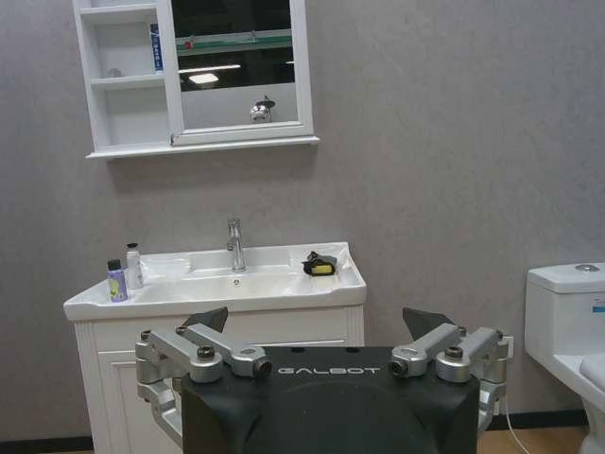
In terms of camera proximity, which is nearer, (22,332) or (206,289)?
(206,289)

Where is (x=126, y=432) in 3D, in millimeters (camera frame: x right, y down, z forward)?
(-477, 565, 1023)

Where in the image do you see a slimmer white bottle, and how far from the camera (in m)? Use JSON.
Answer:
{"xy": [135, 266], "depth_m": 1.185}

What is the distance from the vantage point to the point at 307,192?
1370 millimetres

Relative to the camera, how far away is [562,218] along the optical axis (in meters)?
1.364

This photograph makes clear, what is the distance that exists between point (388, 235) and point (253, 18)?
0.881 m

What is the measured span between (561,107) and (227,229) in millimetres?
1287

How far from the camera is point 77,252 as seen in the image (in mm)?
1422

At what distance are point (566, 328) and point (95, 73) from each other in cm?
182.5

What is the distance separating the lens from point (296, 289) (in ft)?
3.976

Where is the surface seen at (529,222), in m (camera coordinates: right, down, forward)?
(0.866, -0.027, 1.369)

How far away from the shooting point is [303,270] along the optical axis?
1.214 metres

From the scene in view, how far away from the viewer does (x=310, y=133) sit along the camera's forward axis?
1228mm

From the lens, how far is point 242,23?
120.3cm

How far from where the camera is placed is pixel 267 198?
1375mm

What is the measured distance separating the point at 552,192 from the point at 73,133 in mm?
1779

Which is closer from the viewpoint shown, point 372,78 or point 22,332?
point 372,78
